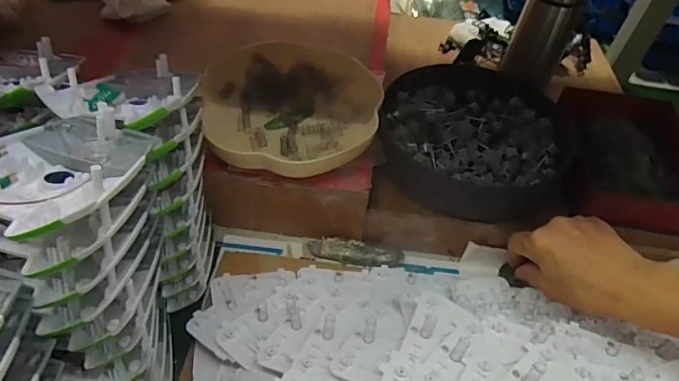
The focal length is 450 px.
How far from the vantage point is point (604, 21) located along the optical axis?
0.85 metres

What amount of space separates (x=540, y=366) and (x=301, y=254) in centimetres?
26.2

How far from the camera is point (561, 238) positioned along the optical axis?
1.303ft

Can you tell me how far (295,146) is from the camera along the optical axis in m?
0.47

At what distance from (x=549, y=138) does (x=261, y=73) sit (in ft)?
1.12

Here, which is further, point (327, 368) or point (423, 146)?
point (423, 146)

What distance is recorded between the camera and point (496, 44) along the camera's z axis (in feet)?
2.24

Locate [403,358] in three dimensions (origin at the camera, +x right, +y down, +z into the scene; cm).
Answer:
(4.8, 12.6, 33.9)

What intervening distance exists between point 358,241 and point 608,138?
11.84 inches

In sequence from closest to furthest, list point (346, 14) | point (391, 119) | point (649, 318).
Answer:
1. point (649, 318)
2. point (391, 119)
3. point (346, 14)

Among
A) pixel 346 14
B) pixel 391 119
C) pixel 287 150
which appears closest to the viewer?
pixel 287 150

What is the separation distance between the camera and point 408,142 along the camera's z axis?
0.51 meters

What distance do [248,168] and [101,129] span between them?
6.11 inches

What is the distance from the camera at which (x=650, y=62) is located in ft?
2.62

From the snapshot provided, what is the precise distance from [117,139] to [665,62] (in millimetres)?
895

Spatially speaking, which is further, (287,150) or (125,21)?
(125,21)

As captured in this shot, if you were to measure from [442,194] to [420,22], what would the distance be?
39.7 centimetres

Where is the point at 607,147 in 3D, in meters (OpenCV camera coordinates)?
(0.294, -0.047, 0.495)

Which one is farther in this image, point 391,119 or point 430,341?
point 391,119

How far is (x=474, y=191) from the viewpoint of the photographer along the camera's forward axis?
1.511 ft

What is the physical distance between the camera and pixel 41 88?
1.073 feet

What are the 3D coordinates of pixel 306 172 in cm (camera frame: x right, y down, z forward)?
(-3.2, -1.8, 43.9)

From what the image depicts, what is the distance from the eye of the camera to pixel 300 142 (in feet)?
1.56
